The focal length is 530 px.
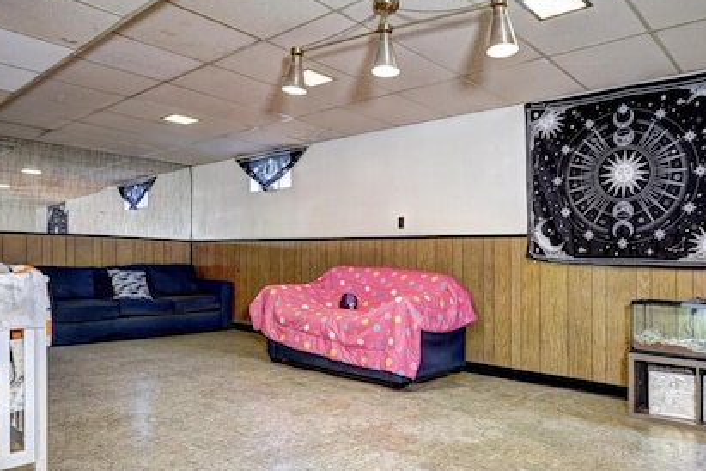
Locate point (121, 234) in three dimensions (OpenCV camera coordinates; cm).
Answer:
(-309, 1, 742)

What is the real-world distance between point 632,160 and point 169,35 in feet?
10.5

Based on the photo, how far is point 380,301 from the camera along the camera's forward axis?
4.89 m

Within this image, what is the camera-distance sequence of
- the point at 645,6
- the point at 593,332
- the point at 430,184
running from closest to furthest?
1. the point at 645,6
2. the point at 593,332
3. the point at 430,184

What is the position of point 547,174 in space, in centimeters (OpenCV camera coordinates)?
(157, -49, 421)

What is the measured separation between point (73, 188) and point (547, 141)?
5.78 meters

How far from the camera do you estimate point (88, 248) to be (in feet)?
23.3

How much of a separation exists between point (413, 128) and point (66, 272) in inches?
174

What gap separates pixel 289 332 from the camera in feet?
15.8

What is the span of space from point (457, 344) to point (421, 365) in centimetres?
54

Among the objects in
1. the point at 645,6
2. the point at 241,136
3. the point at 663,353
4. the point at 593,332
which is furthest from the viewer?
the point at 241,136

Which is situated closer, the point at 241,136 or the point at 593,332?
the point at 593,332

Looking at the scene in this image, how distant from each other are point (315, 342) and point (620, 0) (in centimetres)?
332

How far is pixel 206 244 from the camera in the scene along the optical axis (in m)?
7.91

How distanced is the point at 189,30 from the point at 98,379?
289 cm

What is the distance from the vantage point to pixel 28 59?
11.5 ft

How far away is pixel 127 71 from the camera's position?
3966 millimetres

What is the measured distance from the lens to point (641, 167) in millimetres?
3706

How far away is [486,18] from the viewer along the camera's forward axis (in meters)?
2.89

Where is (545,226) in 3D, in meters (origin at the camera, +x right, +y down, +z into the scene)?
(1.57, -0.07, 4.23)

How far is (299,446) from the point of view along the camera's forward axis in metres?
2.86

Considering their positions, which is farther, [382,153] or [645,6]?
[382,153]

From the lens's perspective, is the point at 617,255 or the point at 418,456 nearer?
the point at 418,456
